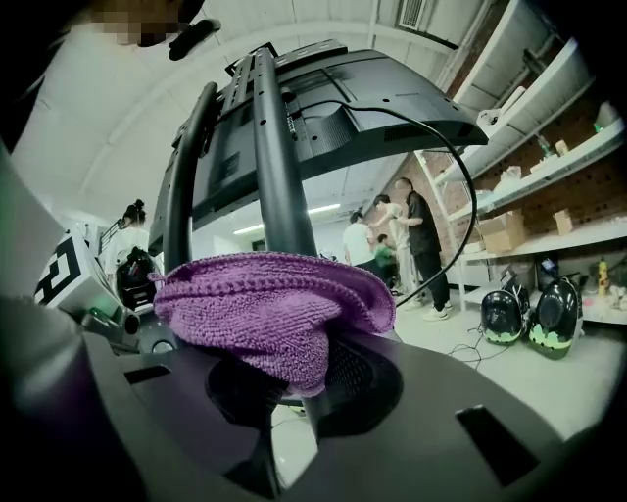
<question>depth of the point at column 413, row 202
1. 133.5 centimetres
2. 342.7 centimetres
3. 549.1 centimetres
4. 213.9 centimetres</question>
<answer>1</answer>
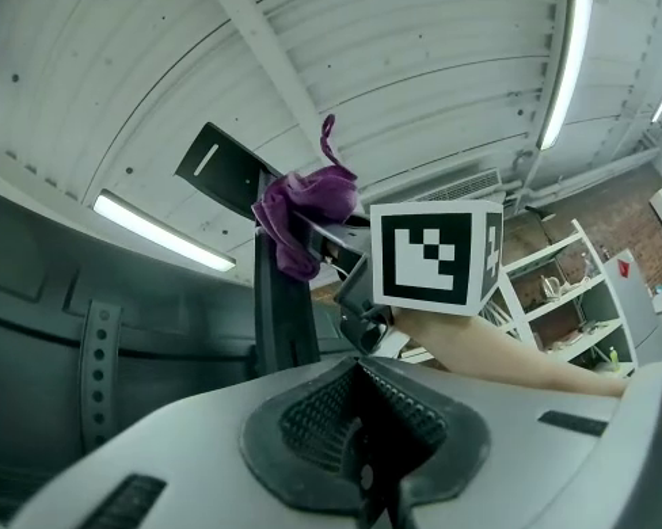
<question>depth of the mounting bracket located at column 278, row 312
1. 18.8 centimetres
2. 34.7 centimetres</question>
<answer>1</answer>
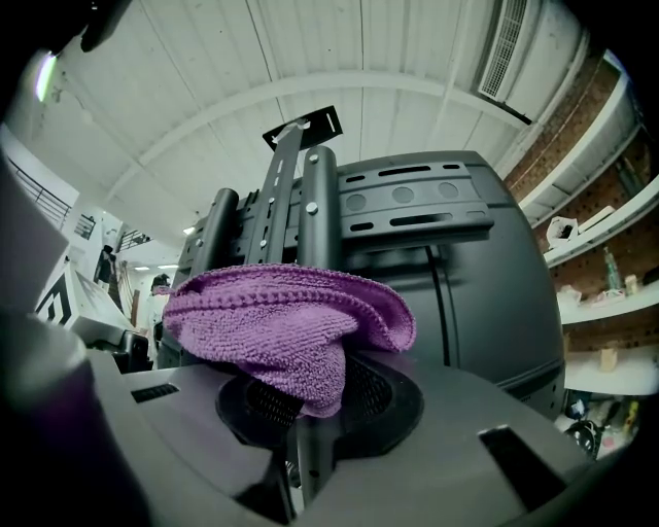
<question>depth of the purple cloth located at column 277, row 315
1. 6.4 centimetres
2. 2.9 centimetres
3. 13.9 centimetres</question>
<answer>1</answer>
